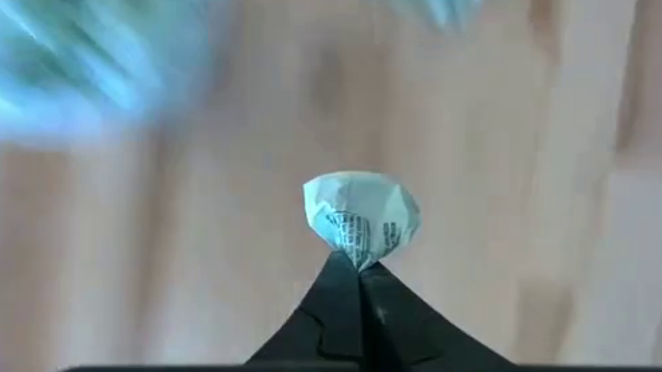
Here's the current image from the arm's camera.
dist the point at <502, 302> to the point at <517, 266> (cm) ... 2.0
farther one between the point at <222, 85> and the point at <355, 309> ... point at <222, 85>
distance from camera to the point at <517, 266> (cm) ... 21.7
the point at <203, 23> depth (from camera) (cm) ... 19.7
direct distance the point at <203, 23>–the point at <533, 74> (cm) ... 15.7
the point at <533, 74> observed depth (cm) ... 21.4
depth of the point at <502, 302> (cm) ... 21.7
